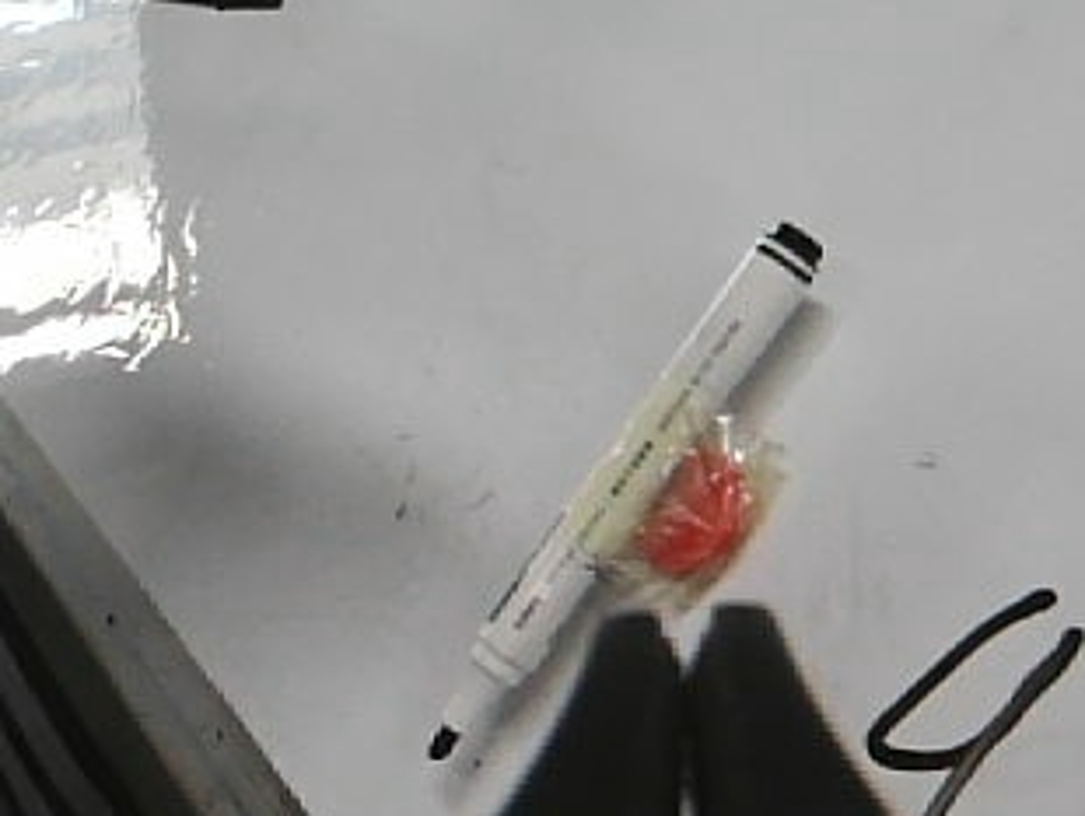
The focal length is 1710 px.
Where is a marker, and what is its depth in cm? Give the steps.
Position in the image: (761, 299)
Opposite edges: (431, 753), (804, 236)
Size in pixels = sqrt((804 - 431)^2 + (753 - 236)^2) = 638 px
Real size: about 13.9 cm
Distance from the camera = focal length * real size / size in pixels = 1710 * 13.9 / 638 = 37.3 cm
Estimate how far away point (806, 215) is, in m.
0.410
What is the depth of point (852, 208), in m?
0.404
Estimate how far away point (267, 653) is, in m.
0.428
